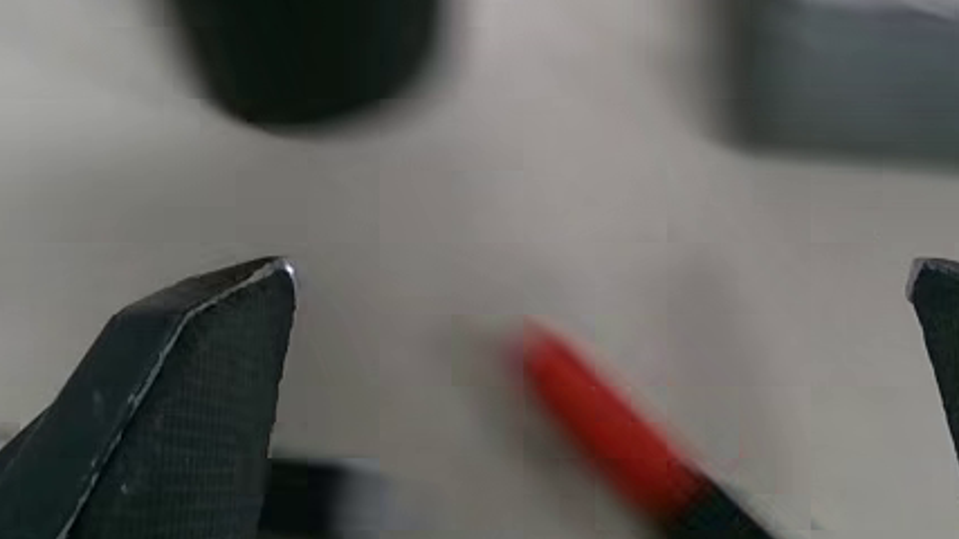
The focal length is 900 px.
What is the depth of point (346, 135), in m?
0.179
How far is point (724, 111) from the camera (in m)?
0.185
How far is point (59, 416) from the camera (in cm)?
6.4
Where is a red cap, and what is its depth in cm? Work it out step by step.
Position in the image: (629, 452)
Edges: (520, 343), (683, 507)
Size in the image = √((683 − 520)² + (507 − 343)²) = 231 px
Physical size ≈ 3.7 cm
Depth = focal length × physical size ÷ size in the image = 900 × 3.7 ÷ 231 = 14.4 cm
